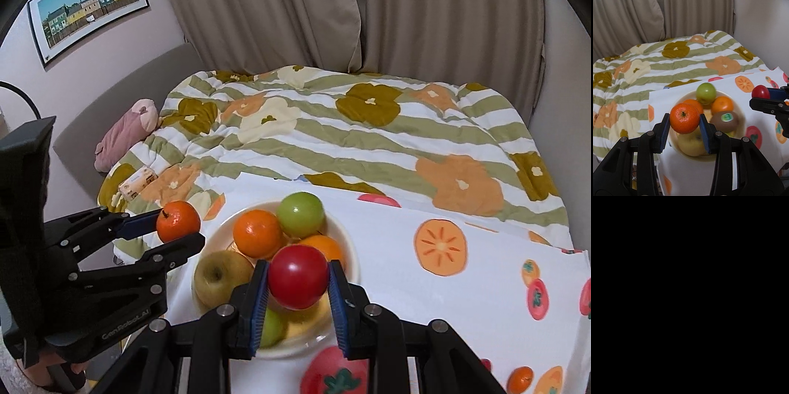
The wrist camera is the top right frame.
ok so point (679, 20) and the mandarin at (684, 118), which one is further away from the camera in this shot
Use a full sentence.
Checking point (679, 20) against the mandarin at (684, 118), the farther from the camera turns out to be point (679, 20).
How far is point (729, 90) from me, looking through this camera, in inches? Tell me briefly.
Point (729, 90) appears at a camera distance of 12in.
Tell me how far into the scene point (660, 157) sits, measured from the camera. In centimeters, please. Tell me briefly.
In camera coordinates, point (660, 157) has a depth of 19cm.
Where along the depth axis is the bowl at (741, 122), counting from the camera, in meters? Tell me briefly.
The camera is separated from the bowl at (741, 122) by 0.21m.
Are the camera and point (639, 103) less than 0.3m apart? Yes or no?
No
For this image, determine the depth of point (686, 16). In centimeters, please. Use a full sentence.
From where the picture was taken, point (686, 16) is about 82cm away.
